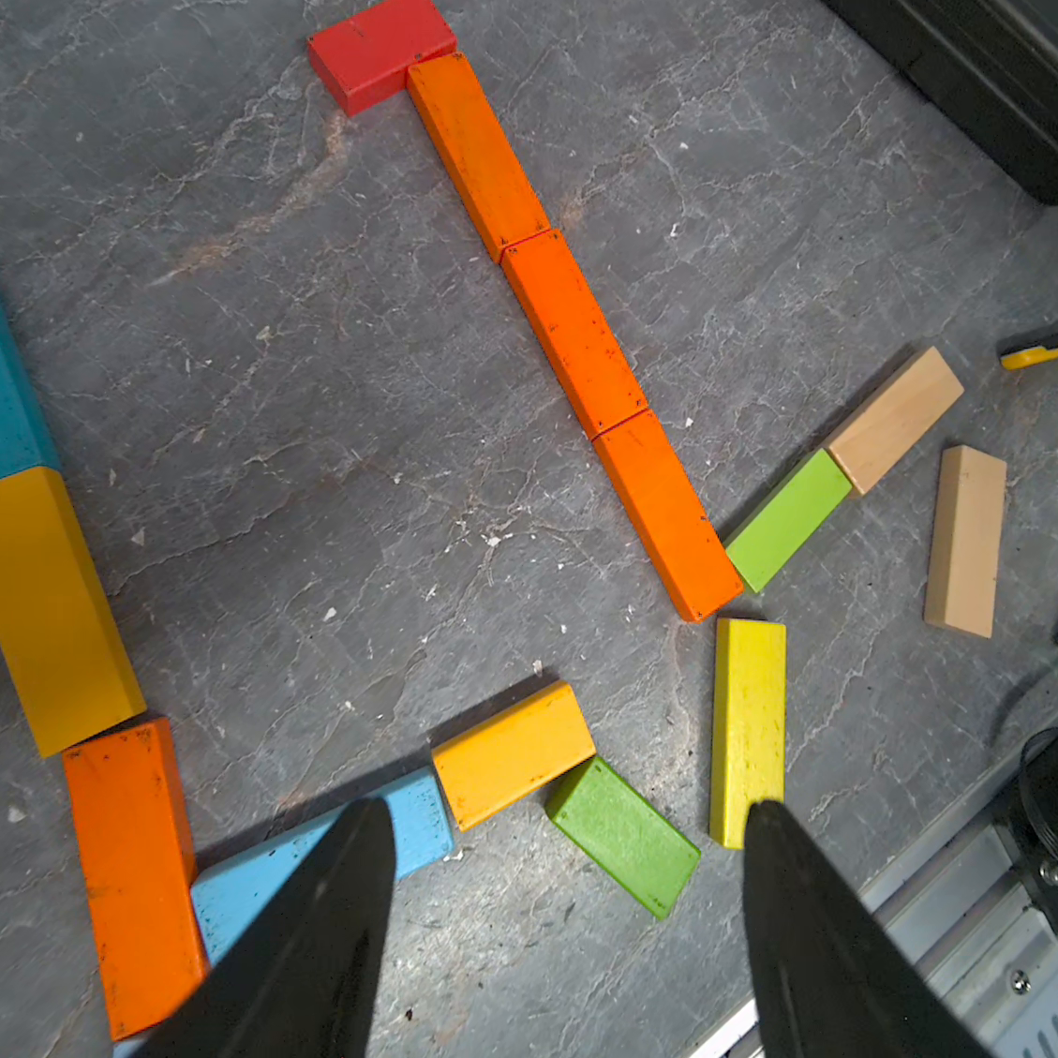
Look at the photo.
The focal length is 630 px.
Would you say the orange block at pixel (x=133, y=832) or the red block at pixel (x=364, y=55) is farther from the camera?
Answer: I'd go with the red block.
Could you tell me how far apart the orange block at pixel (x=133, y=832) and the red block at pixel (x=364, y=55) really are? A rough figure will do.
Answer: 12 inches or so.
